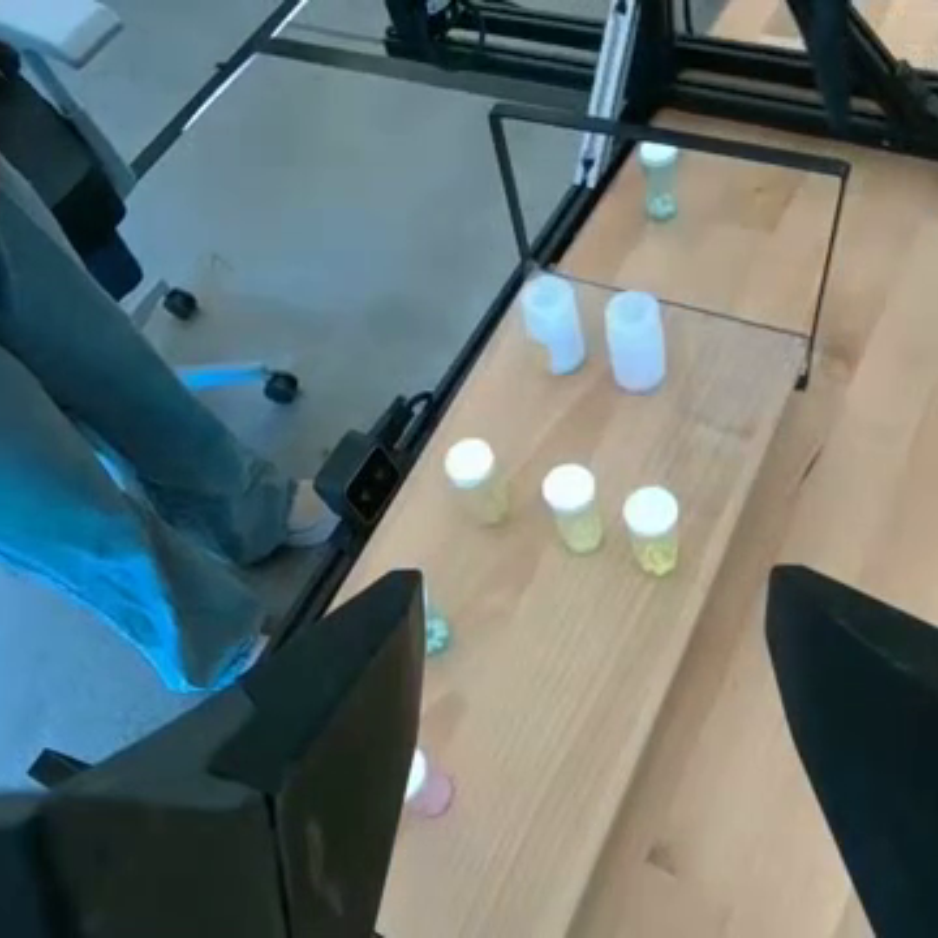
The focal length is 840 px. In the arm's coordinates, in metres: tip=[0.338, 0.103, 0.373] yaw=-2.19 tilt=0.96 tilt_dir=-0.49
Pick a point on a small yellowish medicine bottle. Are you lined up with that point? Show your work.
Small yellowish medicine bottle: pixel (569, 483)
Where the gripper would land if lowered vertically: (688, 911)
Gap right in the picture ≈ -0.039 m
Gap up in the picture ≈ 0.187 m
Picture right, in the arm's axes = (cos(yaw), sin(yaw)) = (cos(-2.19), sin(-2.19)) = (-0.580, -0.814)
Picture up, in the arm's axes = (-sin(yaw), cos(yaw)) = (0.814, -0.580)
Move = gap right × picture right + gap up × picture up = -0.039 × (-0.580, -0.814) + 0.187 × (0.814, -0.580) = (0.175, -0.077) m
Goal = tip + move = (0.338, 0.103) + (0.175, -0.077) = (0.513, 0.026) m
Distance to move = √(0.175² + (-0.077)²) = 0.191 m
Lined up (within 0.02 m)? 0.191 ≥ 0.02, so no
